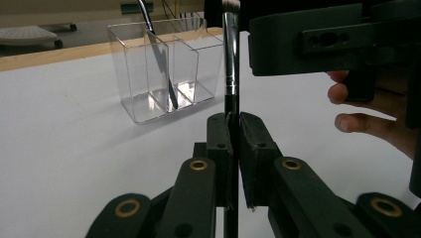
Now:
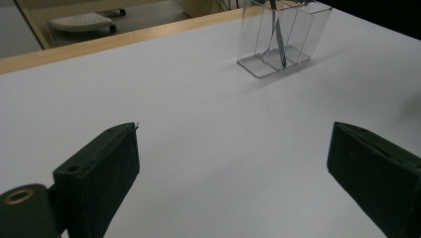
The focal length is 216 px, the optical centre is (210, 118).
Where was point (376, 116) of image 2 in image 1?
hidden
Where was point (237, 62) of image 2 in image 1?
[121, 102]
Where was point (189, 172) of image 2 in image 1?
out of view
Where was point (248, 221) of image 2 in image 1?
out of view
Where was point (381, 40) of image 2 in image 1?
[298, 75]
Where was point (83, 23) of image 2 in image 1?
[20, 36]
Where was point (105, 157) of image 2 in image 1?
on the gripper
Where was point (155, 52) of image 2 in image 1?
[18, 86]
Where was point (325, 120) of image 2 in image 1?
hidden
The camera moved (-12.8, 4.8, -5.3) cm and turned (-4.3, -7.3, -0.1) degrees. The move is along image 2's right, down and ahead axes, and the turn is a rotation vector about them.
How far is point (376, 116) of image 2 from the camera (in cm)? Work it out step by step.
In image 1: hidden, so can't triangulate
Estimated depth ≈ 28.1 cm
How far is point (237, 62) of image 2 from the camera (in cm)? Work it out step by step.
In image 1: (121, 102)
Lens distortion: small
Without the rotation = (121, 102) rotated by (4.3, 7.3, 0.1) degrees = (151, 86)
Shift in x = 151 − 237 = -86 px
Pixels from centre = 151 − 210 = -59 px
Depth = (focal length × move right − pixels from centre × move ahead) / shift = (216 × (-12.8) − (-59) × (-5.3)) / (-86) = (-2764.8 − 312.7) / (-86) = -3077.5 / (-86) = 35.8 cm
